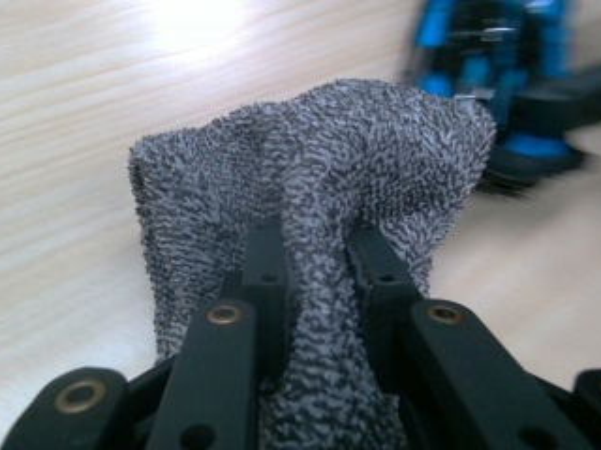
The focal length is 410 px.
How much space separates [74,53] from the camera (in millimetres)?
174

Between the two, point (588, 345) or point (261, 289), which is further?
point (588, 345)

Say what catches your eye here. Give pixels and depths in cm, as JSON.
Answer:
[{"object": "bunched grey cloth", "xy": [316, 169], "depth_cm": 8.8}]

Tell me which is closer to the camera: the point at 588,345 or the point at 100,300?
the point at 100,300

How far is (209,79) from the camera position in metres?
0.18

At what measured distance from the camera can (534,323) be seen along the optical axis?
150 mm

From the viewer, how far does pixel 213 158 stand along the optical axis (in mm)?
99

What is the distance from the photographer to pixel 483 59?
0.16 m

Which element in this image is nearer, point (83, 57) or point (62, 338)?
point (62, 338)

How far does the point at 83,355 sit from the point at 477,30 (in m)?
0.19

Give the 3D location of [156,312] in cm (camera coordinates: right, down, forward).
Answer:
(-4.5, 2.7, 12.4)

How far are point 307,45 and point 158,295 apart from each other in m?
0.14

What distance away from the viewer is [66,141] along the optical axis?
15.4 cm

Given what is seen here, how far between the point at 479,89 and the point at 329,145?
9.5cm

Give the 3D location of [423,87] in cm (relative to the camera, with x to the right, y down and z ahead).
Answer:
(4.6, -5.2, 15.5)

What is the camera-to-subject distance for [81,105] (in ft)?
0.53

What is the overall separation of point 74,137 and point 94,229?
0.04 m

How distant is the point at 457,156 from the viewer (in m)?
0.10
